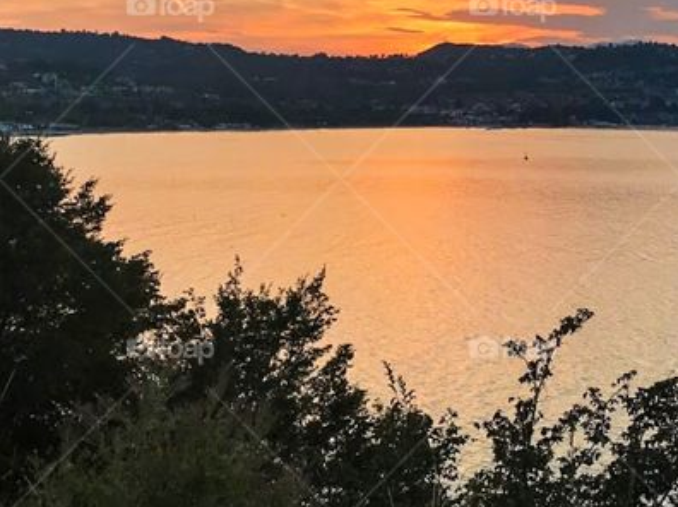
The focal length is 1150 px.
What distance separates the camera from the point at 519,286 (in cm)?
5610

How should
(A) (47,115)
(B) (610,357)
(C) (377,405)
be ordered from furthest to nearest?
(A) (47,115)
(B) (610,357)
(C) (377,405)

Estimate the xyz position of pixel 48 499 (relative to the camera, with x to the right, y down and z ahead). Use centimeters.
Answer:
(-136, 115, 589)

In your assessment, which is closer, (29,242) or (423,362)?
(29,242)

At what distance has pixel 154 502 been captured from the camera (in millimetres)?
5361

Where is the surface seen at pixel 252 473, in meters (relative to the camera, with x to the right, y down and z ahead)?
(-0.38, 1.00, 5.59)

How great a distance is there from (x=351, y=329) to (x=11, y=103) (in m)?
35.6

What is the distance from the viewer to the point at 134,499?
5.34m

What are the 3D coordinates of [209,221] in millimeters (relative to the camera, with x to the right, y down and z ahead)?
(-8710, -2279, 81113)

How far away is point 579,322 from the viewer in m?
17.1

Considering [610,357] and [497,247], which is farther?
[497,247]

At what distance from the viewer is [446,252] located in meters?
69.1

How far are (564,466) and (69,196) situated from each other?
2435 centimetres

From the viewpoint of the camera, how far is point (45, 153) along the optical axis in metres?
34.0

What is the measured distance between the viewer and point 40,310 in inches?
1134

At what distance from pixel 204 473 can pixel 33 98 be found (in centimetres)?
7569

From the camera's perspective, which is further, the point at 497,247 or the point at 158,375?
the point at 497,247

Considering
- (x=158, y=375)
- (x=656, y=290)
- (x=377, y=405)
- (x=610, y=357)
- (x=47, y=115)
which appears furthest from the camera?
(x=47, y=115)

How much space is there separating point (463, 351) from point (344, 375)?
29.9 feet

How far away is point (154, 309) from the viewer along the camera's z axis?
31952 mm

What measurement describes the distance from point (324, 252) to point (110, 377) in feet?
134

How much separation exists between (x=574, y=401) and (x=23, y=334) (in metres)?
14.5

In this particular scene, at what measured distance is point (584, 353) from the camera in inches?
1527
